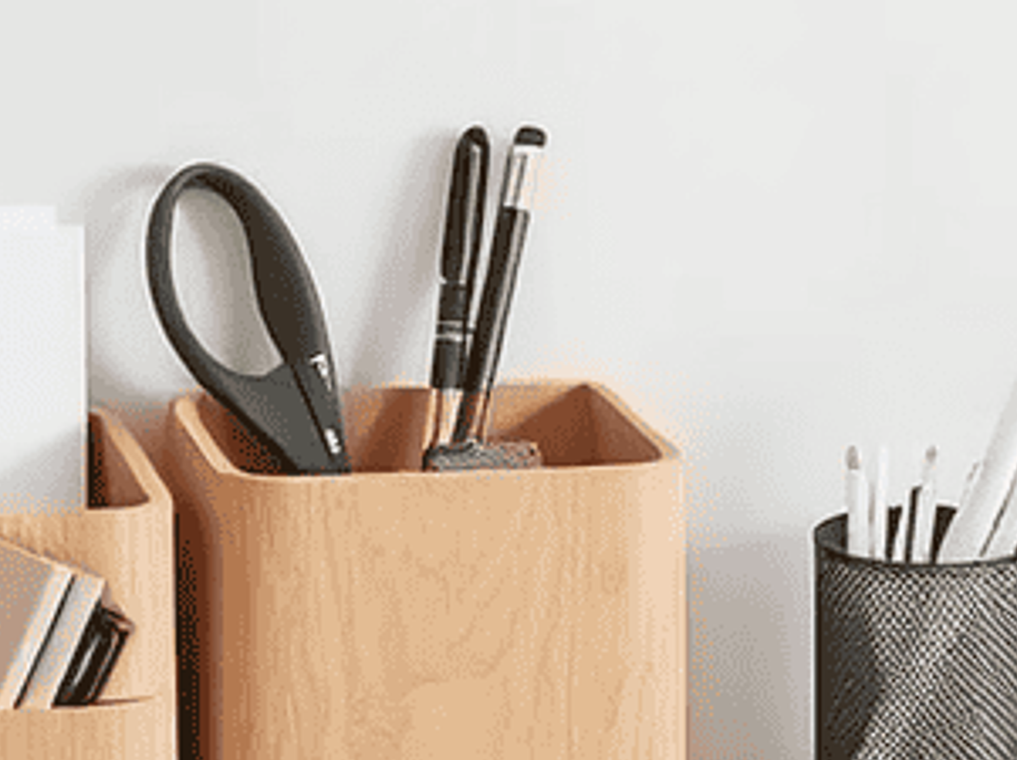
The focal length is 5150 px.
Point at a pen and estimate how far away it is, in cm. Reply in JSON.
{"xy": [501, 282], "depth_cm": 178.1}
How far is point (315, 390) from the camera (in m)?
1.754
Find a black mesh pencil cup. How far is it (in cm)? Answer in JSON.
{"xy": [927, 704], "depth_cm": 171.2}
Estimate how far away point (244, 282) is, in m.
1.808
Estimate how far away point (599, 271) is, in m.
1.823
